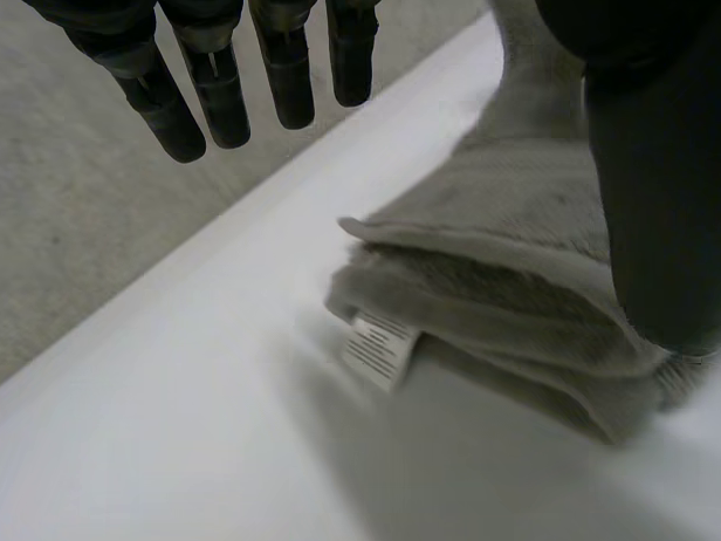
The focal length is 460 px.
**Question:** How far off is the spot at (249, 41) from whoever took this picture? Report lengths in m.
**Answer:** 0.640 m.

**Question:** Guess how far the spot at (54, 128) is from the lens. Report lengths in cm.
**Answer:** 55.5 cm.

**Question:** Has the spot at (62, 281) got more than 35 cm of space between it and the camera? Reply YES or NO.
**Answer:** YES.

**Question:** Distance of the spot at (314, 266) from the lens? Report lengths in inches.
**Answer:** 16.8 in.

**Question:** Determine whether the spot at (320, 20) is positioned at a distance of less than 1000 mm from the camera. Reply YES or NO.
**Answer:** YES.

